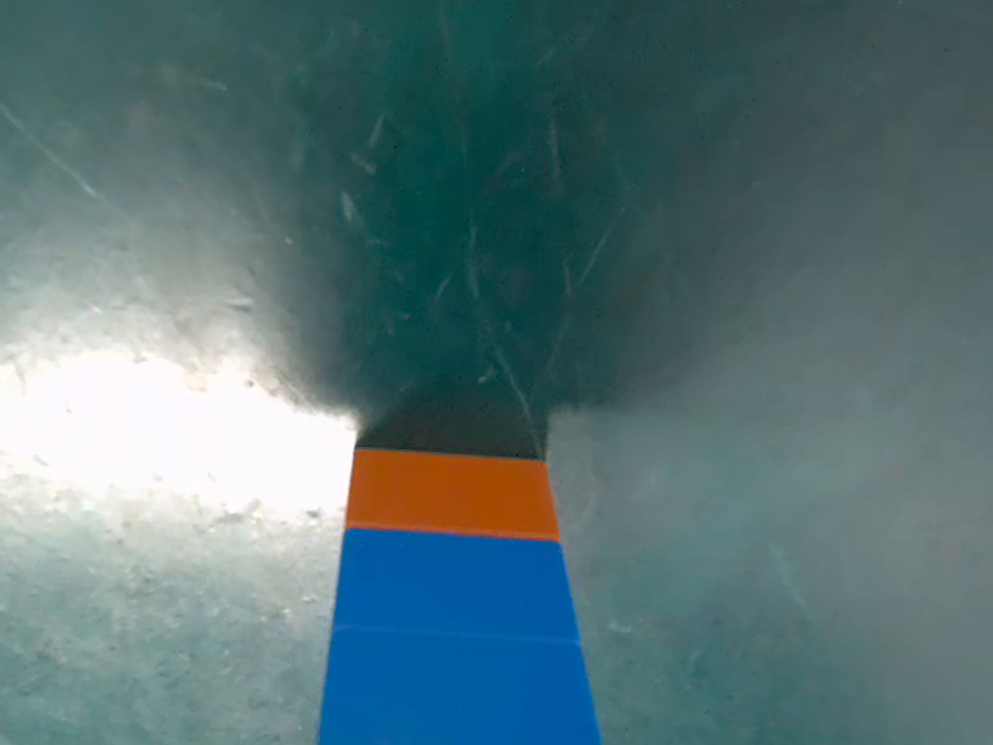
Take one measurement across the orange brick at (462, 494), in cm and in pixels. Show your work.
True size ≈ 3.0 cm
Opposite edges: (351, 488), (551, 500)
Size in pixels = √((551 − 351)² + (500 − 488)²) = 200 px
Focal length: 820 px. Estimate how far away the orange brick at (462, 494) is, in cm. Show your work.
Distance = focal length × true size / size in pixels = 820 × 3.0 / 200 = 12.3 cm
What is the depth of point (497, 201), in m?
0.114
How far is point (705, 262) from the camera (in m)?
0.118
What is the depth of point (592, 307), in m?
0.121
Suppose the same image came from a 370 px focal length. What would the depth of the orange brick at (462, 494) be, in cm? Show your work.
Distance = focal length × true size / size in pixels = 370 × 3.0 / 200 = 5.5 cm
